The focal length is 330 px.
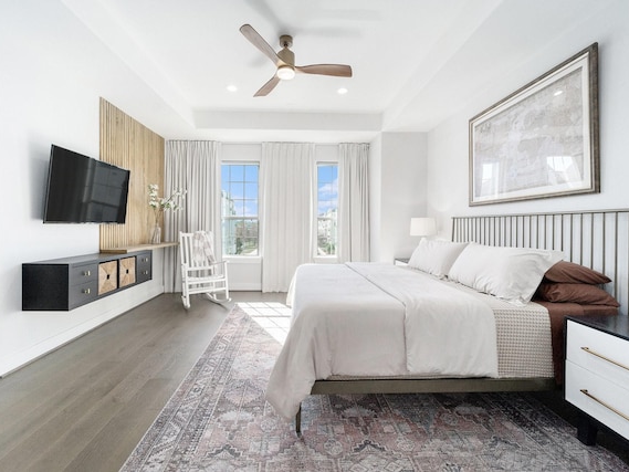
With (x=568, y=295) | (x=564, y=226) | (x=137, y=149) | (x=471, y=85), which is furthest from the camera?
(x=137, y=149)

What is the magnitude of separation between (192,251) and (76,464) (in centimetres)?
354

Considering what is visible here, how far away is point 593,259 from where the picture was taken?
2.27 meters

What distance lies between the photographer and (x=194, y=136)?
5.22 metres

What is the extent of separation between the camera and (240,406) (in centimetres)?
201

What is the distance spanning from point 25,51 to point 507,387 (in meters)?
4.07

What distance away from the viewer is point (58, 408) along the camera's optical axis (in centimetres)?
193

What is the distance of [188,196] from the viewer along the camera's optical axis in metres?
5.43

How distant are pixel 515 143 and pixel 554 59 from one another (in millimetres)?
666

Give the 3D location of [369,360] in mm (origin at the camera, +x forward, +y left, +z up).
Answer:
(1779, -291, -661)

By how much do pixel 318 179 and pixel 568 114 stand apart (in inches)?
149

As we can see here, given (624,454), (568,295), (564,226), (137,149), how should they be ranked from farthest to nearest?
1. (137,149)
2. (564,226)
3. (568,295)
4. (624,454)

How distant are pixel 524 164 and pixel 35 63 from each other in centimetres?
411

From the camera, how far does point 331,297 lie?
6.44ft

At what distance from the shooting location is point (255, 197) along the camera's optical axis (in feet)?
18.9

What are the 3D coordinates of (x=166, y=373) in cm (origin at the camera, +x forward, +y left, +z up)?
(243, 109, -101)

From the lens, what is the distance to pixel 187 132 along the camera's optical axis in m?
4.96

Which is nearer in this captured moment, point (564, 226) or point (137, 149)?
point (564, 226)

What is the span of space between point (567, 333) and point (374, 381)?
106 centimetres

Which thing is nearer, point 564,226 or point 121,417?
point 121,417

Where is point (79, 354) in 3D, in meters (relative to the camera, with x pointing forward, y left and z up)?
(2.74, 1.97, -0.99)

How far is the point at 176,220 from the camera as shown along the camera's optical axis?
212 inches

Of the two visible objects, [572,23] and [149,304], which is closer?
[572,23]
